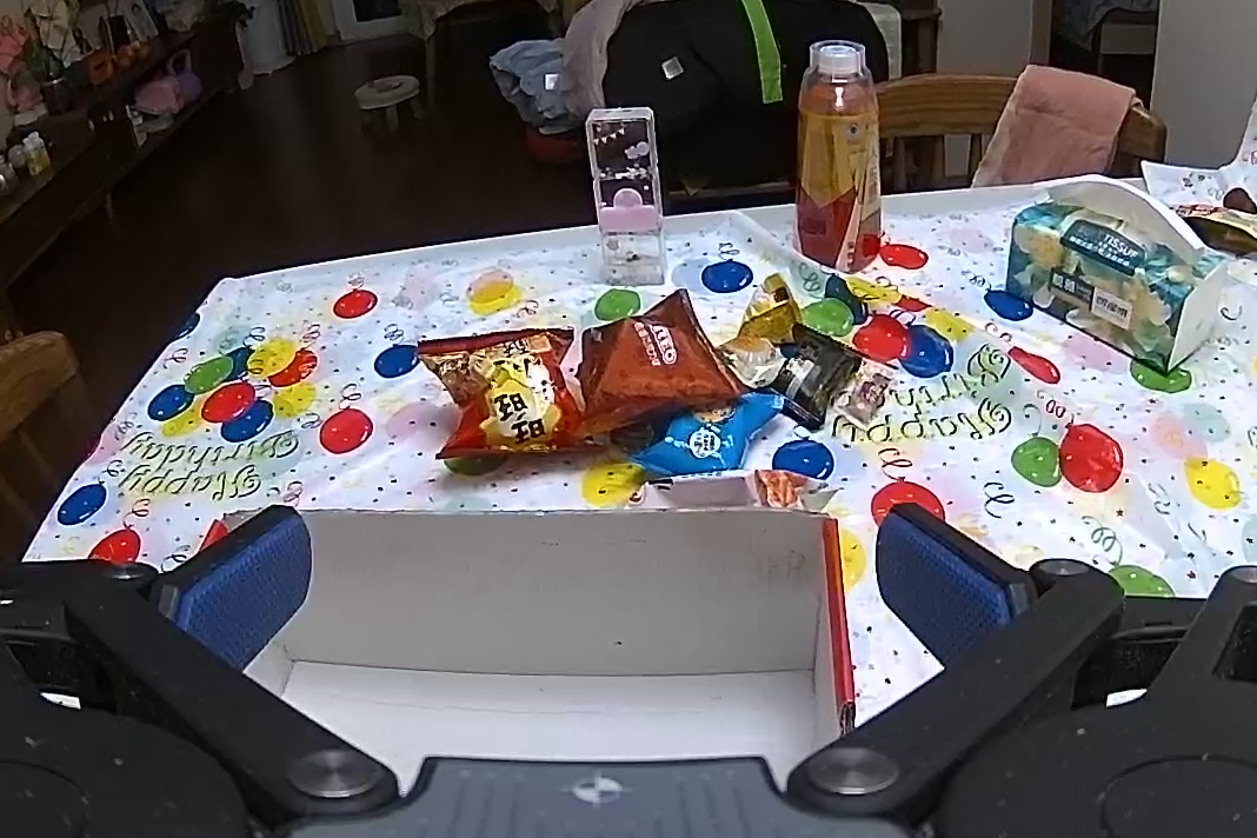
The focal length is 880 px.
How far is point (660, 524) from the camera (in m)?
0.363
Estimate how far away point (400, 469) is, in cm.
56.7
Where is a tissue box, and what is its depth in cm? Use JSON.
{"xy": [1097, 254], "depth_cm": 56.3}
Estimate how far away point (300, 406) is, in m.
0.638
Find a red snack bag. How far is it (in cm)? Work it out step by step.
Location: (646, 365)
Edge pixels: (578, 378), (712, 345)
Apparent size = sqrt((712 - 578)^2 + (378 - 345)^2) = 138 px
Physical size: about 8.6 cm
Distance = focal length * physical size / apparent size = 880 * 8.6 / 138 = 54.8 cm
